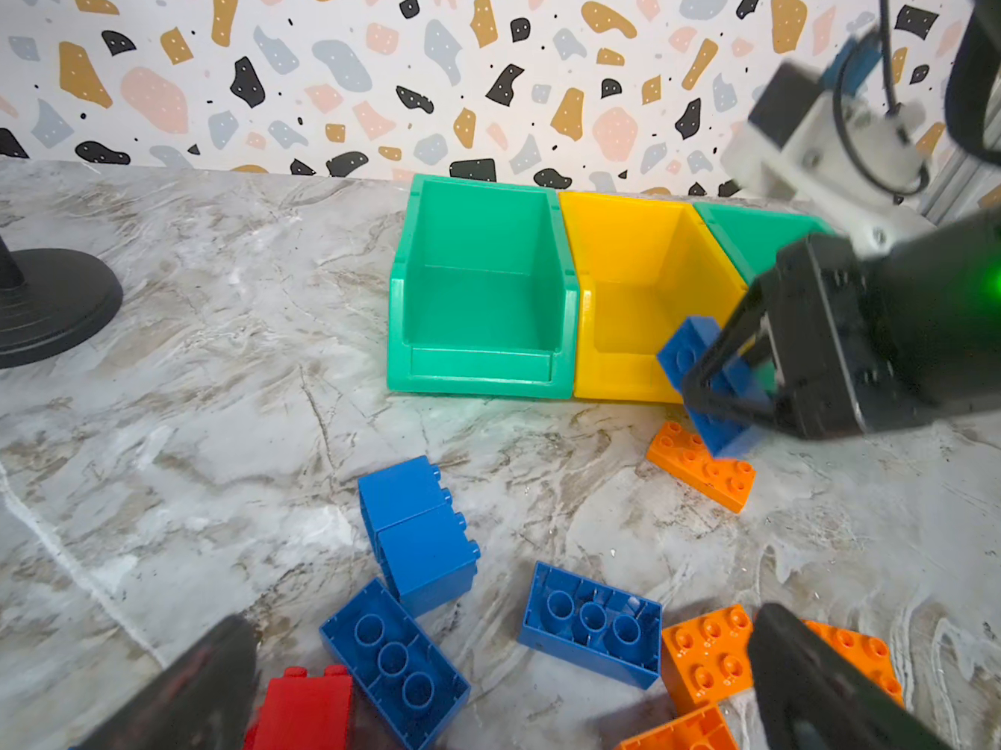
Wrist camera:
the blue lego at [592, 624] span: 6.4cm
distant one of the blue brick at [731, 440], the yellow container at [652, 263]: The yellow container
camera depth of the orange lego at [676, 450]: 32.4cm
the blue lego at [592, 624] depth from viewpoint: 24.2cm
point-to-point distance the blue brick at [731, 440]–the yellow container at [652, 263]: 24.8cm
